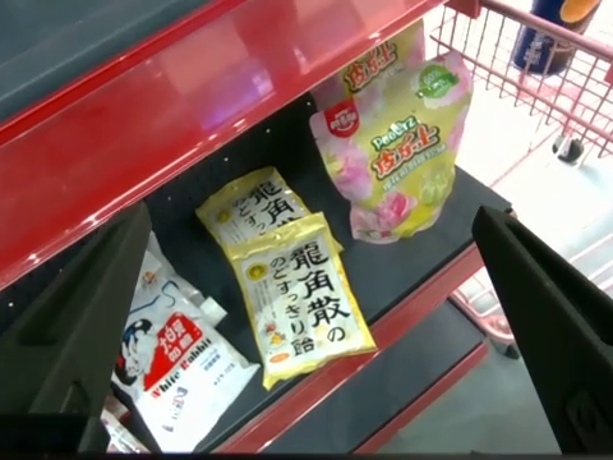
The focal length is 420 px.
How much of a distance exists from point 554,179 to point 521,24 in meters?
0.826

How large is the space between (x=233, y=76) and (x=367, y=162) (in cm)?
32.2

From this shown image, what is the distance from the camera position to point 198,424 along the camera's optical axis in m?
0.451

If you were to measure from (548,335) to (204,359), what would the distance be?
1.411ft

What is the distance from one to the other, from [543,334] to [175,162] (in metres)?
0.120

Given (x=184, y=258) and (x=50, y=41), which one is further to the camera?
(x=184, y=258)

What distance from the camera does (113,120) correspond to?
0.425 feet

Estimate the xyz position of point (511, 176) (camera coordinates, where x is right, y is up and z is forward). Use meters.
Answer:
(0.558, 0.144, 1.179)

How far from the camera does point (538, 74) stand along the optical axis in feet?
1.525

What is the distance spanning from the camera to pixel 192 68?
136 mm

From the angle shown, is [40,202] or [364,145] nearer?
[40,202]

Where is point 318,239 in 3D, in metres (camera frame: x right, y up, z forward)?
(0.015, -0.013, 0.543)

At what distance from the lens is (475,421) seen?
2.959 ft

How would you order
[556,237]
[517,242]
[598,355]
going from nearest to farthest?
[598,355], [517,242], [556,237]

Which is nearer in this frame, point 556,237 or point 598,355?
point 598,355

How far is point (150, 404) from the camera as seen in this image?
1.481 ft

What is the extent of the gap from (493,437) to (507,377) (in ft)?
0.424

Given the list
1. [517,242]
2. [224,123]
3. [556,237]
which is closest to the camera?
[517,242]

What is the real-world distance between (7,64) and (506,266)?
154 millimetres

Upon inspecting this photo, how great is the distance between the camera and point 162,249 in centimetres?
59.6

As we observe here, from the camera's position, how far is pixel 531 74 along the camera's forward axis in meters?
0.472

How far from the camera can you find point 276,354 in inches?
18.51

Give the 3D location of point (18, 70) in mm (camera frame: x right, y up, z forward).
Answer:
(-85, 47, 119)
